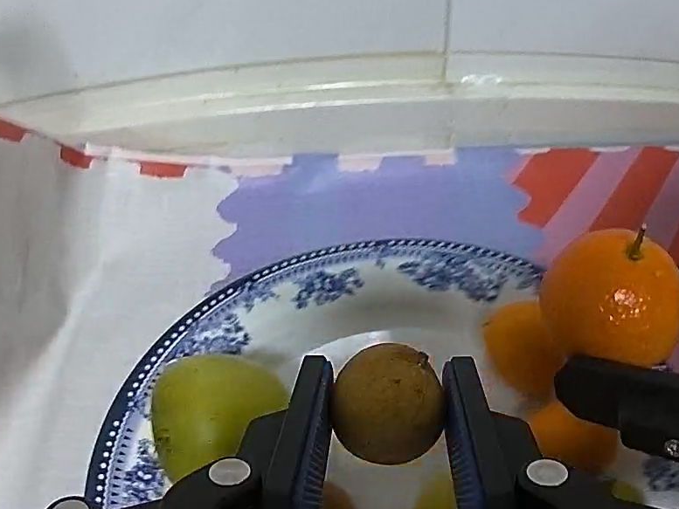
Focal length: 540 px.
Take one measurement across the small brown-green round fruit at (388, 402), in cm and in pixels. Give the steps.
True size ≈ 2.5 cm
Endpoints: (388, 343), (388, 464)
Apparent size = 464 - 343 = 121 px
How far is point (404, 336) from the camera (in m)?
0.210
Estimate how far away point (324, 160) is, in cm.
28.2
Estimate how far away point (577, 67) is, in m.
0.278
